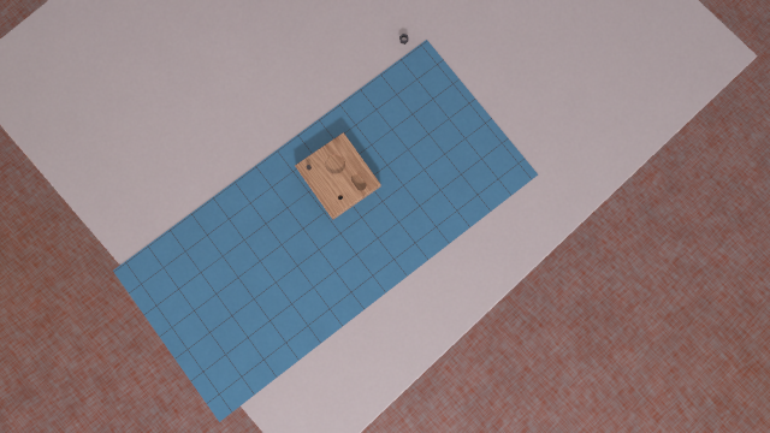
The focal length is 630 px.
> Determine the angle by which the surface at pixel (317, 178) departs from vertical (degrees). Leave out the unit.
90
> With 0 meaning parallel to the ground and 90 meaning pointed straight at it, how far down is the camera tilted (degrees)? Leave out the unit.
81
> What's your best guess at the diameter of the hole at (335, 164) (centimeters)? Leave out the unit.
3
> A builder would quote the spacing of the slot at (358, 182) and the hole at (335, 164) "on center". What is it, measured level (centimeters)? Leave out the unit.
4
